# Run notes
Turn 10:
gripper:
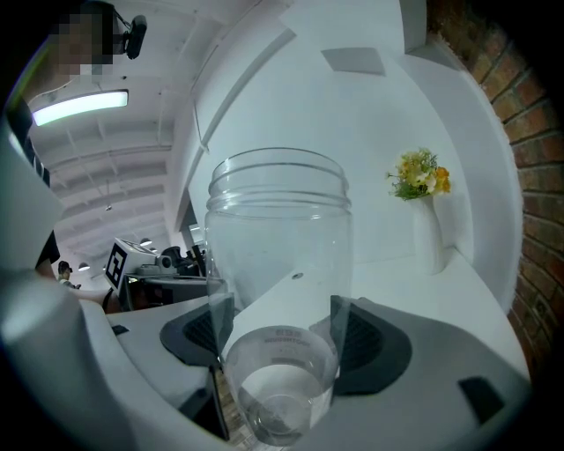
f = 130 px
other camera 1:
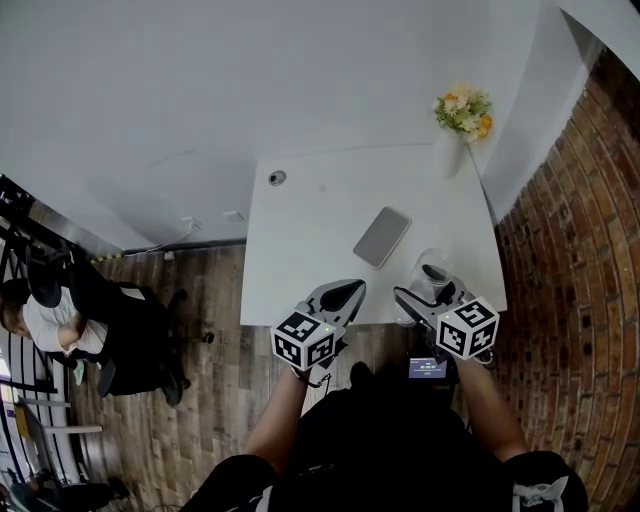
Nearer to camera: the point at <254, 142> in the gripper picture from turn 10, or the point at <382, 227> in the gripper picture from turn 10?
point at <382, 227> in the gripper picture from turn 10
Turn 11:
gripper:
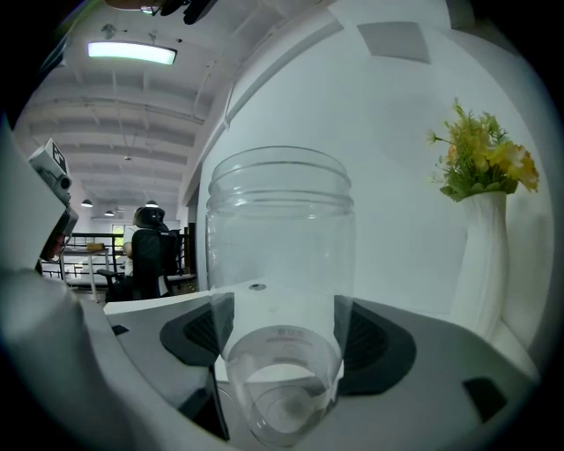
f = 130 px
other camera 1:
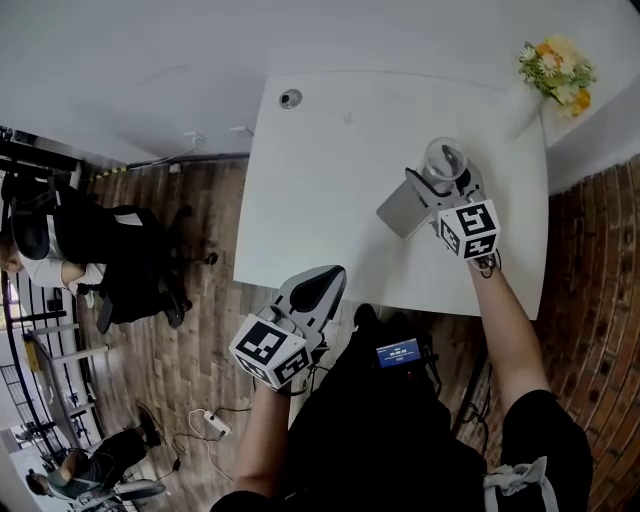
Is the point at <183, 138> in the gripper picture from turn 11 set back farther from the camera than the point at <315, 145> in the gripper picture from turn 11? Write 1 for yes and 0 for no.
1
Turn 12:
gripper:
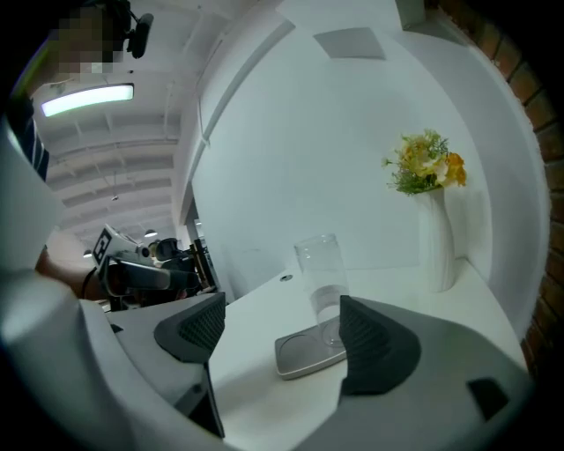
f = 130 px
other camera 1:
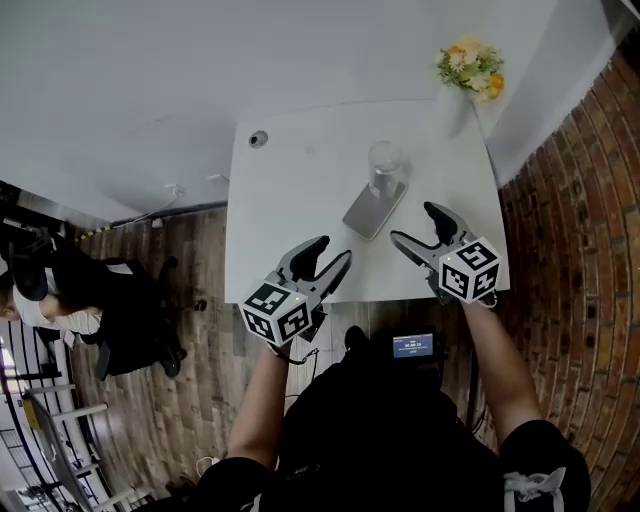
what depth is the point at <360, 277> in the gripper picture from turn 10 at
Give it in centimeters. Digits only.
45.2
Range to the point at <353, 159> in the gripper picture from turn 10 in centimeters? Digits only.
46.5
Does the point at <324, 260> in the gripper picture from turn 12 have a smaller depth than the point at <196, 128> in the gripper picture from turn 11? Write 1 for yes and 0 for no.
1
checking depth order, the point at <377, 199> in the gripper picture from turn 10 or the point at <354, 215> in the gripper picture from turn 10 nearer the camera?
point at <377, 199> in the gripper picture from turn 10
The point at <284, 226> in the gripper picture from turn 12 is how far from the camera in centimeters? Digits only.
70.3
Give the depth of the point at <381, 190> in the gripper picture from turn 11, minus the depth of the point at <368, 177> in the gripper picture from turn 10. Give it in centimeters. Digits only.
-16.6
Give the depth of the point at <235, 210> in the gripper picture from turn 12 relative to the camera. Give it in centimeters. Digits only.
100.6
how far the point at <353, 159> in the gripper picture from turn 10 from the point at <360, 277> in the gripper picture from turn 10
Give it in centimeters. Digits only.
46.3
